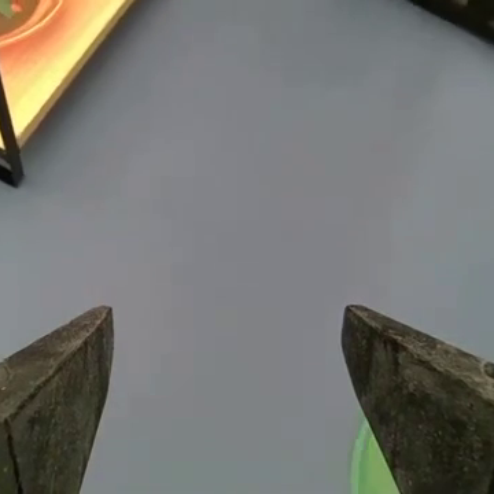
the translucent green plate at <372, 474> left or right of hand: Right
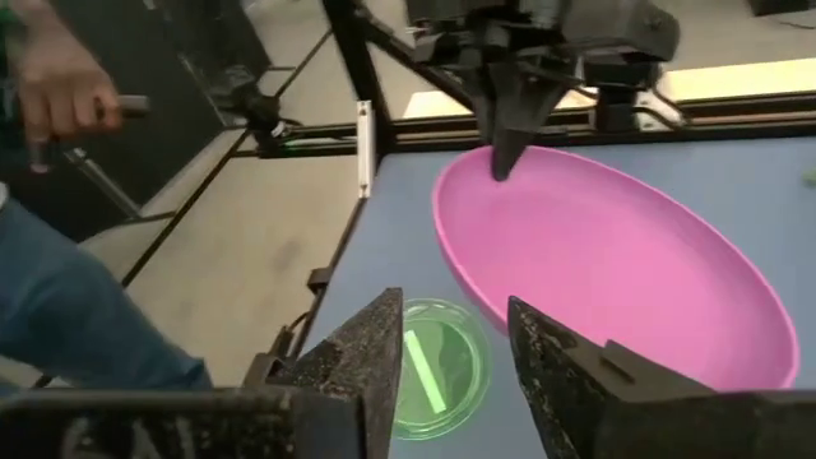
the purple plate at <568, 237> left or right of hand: Right
